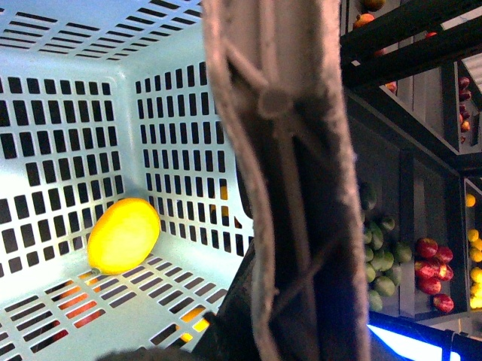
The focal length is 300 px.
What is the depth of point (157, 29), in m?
0.231
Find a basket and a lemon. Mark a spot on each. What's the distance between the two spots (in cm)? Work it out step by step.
Basket: at (44, 136), depth ≈ 27.3 cm
Lemon: at (124, 235), depth ≈ 29.3 cm
Offset in the image plane ≈ 11.4 cm
Depth offset = 29.3 - 27.3 = 2.0 cm
Distance = sqrt(offset in the image plane^2 + depth offset^2) = sqrt(11.4^2 + 2.0^2) = 11.6 cm
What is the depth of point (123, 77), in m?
0.314
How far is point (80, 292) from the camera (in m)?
0.276
